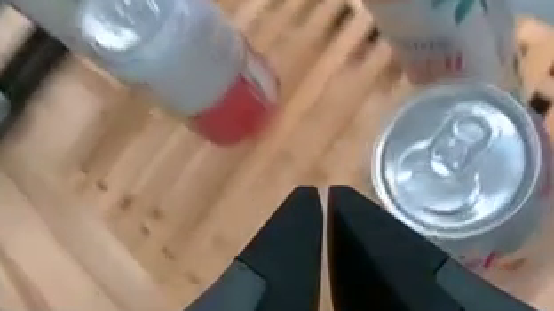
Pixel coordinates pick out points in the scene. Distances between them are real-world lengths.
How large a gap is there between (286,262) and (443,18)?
164 mm

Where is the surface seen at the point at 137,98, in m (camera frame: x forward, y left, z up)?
(0.423, 0.103, 0.042)

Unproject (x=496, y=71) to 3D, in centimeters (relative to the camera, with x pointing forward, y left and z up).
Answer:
(25.9, -9.9, 3.8)

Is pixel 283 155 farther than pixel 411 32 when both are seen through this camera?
Yes

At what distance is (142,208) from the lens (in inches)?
15.22

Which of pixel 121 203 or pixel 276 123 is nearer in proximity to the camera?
pixel 276 123

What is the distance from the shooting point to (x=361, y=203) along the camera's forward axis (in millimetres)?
95

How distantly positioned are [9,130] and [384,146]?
2.132ft

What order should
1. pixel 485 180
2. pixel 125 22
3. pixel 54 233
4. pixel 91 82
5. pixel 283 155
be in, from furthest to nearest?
pixel 91 82
pixel 54 233
pixel 283 155
pixel 125 22
pixel 485 180

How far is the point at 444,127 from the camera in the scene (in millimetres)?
192

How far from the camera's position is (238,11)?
0.411 meters

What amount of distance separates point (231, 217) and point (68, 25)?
0.482 feet

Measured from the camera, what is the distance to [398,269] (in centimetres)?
7.3

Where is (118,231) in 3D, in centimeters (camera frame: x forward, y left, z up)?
(38.9, 10.6, -5.0)

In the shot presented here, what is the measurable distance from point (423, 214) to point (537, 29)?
7.33 inches

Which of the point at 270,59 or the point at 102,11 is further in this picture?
the point at 270,59

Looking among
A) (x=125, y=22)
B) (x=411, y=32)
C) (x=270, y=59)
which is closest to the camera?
(x=411, y=32)

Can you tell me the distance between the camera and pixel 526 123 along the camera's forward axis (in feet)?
0.602

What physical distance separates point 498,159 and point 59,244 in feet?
1.809

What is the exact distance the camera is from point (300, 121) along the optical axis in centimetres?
35.8

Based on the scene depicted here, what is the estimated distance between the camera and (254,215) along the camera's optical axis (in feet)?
1.151

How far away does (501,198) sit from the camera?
176mm
